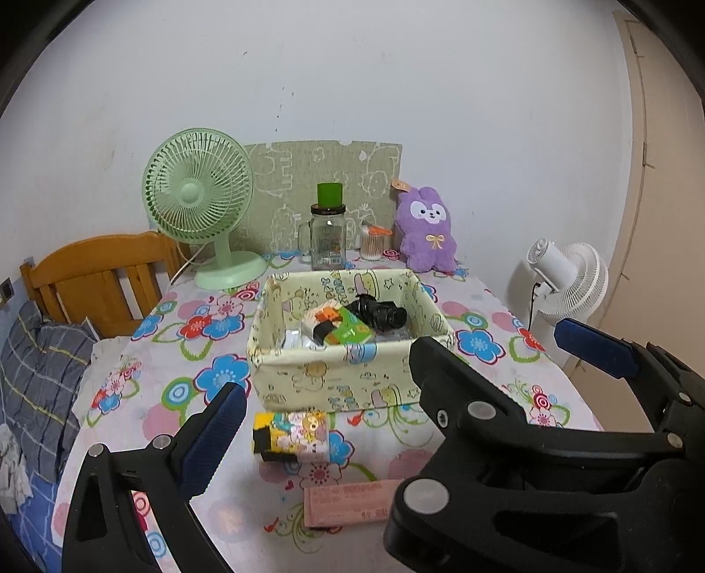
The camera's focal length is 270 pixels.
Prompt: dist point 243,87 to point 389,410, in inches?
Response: 27.9

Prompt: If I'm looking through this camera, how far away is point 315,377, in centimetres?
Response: 24.0

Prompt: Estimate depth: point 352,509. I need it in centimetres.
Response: 18.2

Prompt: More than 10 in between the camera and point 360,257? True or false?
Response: True.

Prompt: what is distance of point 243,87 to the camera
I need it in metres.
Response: 0.434

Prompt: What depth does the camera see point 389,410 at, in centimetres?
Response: 28.7

